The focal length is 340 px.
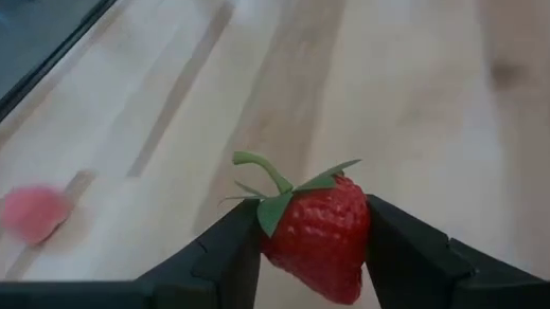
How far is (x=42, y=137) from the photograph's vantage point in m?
0.23

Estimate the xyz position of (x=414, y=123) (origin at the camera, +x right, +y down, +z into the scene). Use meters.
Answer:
(0.070, -0.016, 0.172)

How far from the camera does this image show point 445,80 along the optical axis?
185 millimetres

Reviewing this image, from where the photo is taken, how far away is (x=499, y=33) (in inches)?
7.82

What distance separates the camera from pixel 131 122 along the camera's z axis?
0.22 meters

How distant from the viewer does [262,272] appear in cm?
14.2

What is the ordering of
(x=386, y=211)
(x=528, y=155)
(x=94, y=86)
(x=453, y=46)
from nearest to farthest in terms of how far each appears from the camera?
(x=386, y=211) < (x=528, y=155) < (x=453, y=46) < (x=94, y=86)

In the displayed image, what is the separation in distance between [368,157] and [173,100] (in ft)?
0.43

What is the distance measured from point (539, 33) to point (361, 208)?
0.18 meters

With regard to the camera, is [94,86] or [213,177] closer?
[213,177]

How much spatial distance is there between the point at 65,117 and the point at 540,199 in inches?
10.76

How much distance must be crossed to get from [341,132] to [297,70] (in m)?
0.06

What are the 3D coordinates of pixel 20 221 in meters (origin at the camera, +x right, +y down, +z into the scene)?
(-0.123, 0.032, 0.165)

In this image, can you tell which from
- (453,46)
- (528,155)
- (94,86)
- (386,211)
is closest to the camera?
(386,211)

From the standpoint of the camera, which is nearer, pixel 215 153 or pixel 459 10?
pixel 215 153

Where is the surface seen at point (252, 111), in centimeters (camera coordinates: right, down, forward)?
(-1.3, -2.5, 20.1)

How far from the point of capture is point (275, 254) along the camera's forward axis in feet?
0.30

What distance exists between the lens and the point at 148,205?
174mm

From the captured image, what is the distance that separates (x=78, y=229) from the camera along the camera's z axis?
17.5cm

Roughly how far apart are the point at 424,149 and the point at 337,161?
0.04 m

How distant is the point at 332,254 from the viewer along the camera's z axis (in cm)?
8.7

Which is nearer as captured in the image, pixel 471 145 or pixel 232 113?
pixel 471 145

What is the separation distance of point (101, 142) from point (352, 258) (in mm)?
180
